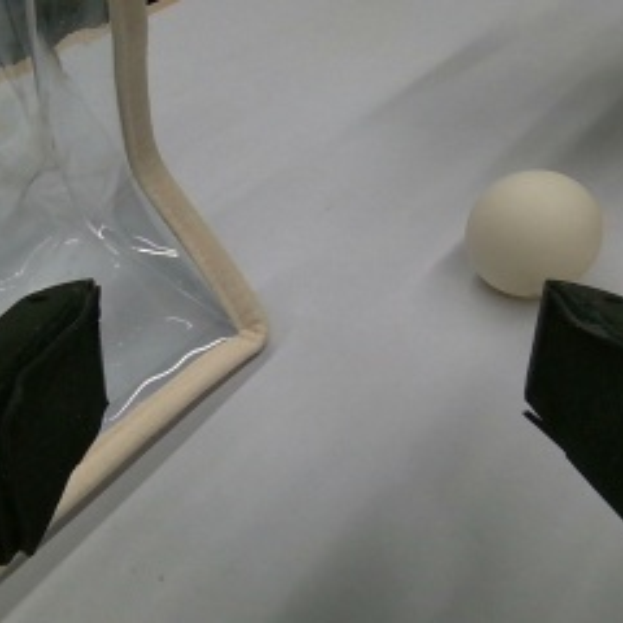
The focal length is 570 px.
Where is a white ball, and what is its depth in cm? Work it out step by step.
Pixel: (536, 216)
Opposite edges: (533, 172), (533, 297)
Span in pixels = 297 − 172 = 125 px
Real span ≈ 3.9 cm
Depth = focal length × real span ÷ span in pixels = 570 × 3.9 ÷ 125 = 17.8 cm
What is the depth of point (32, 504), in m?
0.075
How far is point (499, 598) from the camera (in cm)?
12.5
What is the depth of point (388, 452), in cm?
15.4
